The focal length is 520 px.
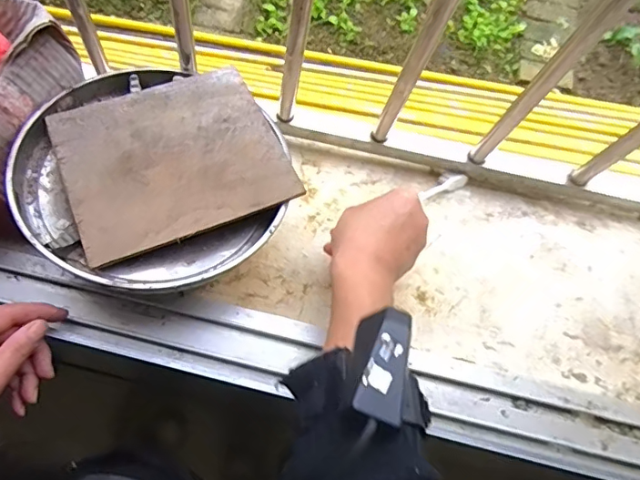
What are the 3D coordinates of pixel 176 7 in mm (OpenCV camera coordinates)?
(-122, -196, 425)

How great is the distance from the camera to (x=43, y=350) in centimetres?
39.4

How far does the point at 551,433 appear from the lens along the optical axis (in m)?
0.46

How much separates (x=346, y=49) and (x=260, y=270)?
2.41m

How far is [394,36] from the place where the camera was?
267.3 centimetres

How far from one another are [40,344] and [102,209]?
4.74 inches

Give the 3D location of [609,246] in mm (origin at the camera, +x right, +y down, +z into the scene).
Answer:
(290, 6, 592)

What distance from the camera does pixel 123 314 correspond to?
44.2 cm

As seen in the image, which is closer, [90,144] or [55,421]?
[90,144]

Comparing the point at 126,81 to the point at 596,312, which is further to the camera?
the point at 596,312

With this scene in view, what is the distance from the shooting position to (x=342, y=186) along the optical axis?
57.2cm

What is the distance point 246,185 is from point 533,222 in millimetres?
324

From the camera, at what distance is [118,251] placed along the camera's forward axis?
1.305 ft

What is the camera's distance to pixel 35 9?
453 mm

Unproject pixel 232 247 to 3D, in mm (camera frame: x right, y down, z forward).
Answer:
(-75, 6, 433)

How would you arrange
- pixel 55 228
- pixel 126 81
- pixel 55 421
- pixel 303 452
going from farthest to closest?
pixel 55 421 → pixel 126 81 → pixel 55 228 → pixel 303 452

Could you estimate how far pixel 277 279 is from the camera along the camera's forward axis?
0.50m

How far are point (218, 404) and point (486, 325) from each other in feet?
3.27

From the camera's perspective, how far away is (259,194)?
435 mm

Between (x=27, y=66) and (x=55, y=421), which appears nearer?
(x=27, y=66)

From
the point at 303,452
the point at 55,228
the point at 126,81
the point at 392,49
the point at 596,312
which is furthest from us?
the point at 392,49

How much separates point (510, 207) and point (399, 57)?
7.413 ft

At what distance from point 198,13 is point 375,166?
239.9 cm
